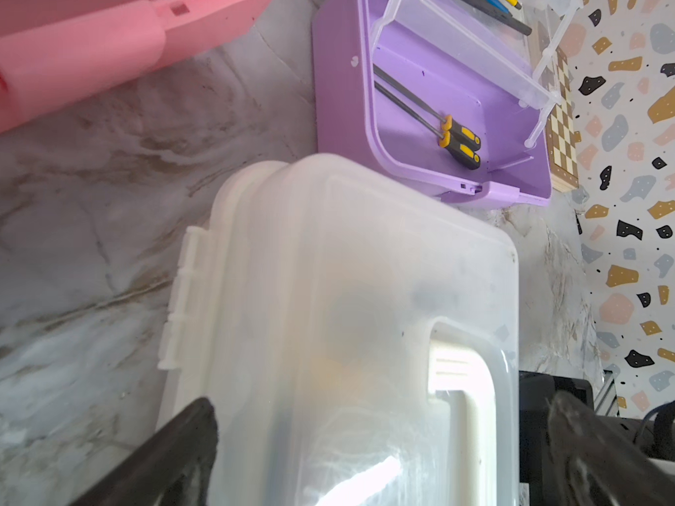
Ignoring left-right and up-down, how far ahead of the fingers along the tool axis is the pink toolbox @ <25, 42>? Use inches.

Close to 1.8 in.

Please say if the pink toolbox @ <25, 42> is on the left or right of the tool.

Left, no doubt.

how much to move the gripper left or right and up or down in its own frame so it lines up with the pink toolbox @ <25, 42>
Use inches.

It's 4.0 in left and 3.5 in up in the gripper's frame.

